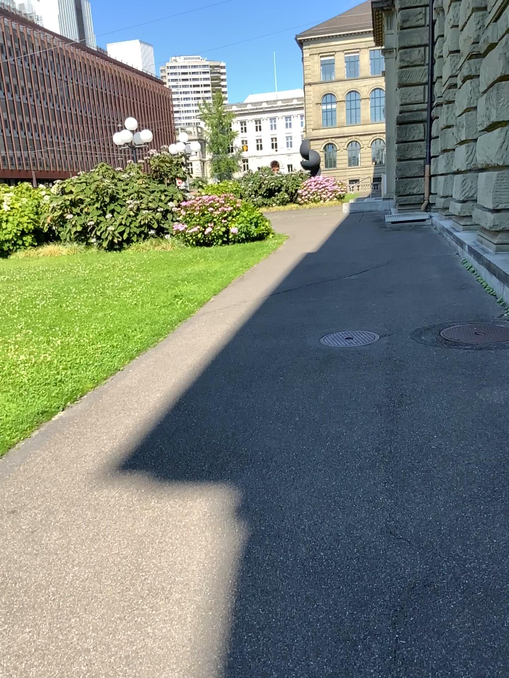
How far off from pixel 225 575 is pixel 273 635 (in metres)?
0.37

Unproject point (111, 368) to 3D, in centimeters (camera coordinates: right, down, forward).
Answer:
(-122, 31, 486)

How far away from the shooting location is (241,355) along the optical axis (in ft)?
16.3

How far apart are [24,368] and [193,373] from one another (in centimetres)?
143

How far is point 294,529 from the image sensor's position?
8.13 ft

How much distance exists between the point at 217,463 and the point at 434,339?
259 centimetres

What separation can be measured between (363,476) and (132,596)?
49.5 inches

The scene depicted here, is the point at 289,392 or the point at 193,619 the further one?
the point at 289,392

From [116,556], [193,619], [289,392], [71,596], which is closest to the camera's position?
[193,619]

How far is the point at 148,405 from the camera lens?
13.2ft

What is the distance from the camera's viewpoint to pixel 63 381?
452cm

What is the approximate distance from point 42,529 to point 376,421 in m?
1.97

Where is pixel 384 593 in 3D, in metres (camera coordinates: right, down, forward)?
(0.48, 0.95, 2.06)

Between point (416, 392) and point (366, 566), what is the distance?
1847mm

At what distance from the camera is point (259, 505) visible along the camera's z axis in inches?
106

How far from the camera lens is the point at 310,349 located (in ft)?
16.3

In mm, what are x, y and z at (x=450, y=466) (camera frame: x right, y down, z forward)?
(997, 681, 2857)

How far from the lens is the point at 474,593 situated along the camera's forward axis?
6.59ft

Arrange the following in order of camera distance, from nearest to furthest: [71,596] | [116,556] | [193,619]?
1. [193,619]
2. [71,596]
3. [116,556]

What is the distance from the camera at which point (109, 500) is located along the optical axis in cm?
285

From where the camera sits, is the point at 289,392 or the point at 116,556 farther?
the point at 289,392

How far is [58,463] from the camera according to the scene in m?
3.28
